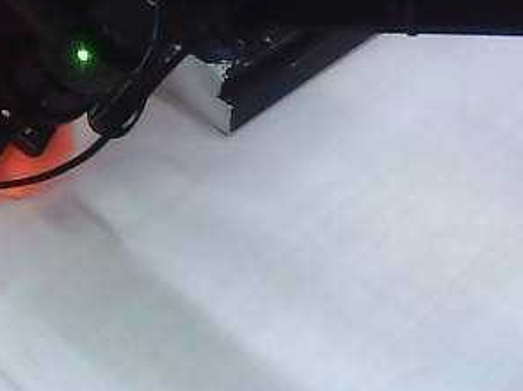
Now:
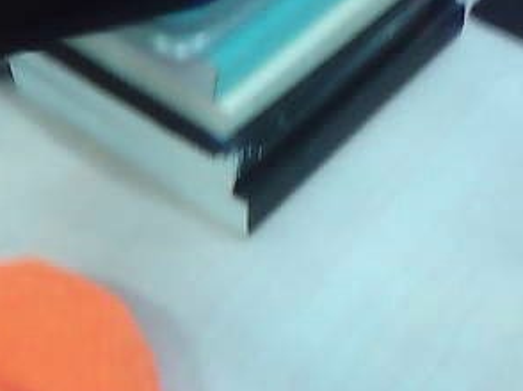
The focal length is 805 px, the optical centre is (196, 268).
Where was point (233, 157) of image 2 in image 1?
[222, 64]
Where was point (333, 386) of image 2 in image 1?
[279, 255]
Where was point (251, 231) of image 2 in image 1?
[233, 132]
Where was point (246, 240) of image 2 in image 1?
[227, 138]
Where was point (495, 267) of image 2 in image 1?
[431, 181]
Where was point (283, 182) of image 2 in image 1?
[263, 92]
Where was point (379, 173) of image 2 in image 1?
[348, 97]
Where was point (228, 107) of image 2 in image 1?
hidden
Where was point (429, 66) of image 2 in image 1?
hidden
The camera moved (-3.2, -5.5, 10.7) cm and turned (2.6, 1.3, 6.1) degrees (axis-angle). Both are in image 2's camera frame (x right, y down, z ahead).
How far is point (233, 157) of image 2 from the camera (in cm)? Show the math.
Same point in image 1: (222, 64)
Lens distortion: small
With the camera's turn undone = (222, 64) rotated by (-2.6, -1.3, -6.1) degrees = (184, 102)
Parallax in y = 102 - 157 = -55 px
Pixels from centre = 102 - 268 = -166 px
Depth = (focal length * move down - pixels from centre * move ahead) / parallax = (805 * (-5.5) - (-166) * 10.7) / (-55) = (-4427.5 - (-1776.2)) / (-55) = -2651.3 / (-55) = 48.2 cm
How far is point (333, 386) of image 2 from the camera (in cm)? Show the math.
Same point in image 1: (279, 255)
Lens distortion: small
With the camera's turn undone = (279, 255) rotated by (-2.6, -1.3, -6.1) degrees = (261, 284)
Parallax in y = 284 - 386 = -102 px
Pixels from centre = 284 - 268 = 16 px
Depth = (focal length * move down - pixels from centre * move ahead) / parallax = (805 * (-5.5) - 16 * 10.7) / (-102) = (-4427.5 - 171.2) / (-102) = -4598.7 / (-102) = 45.1 cm
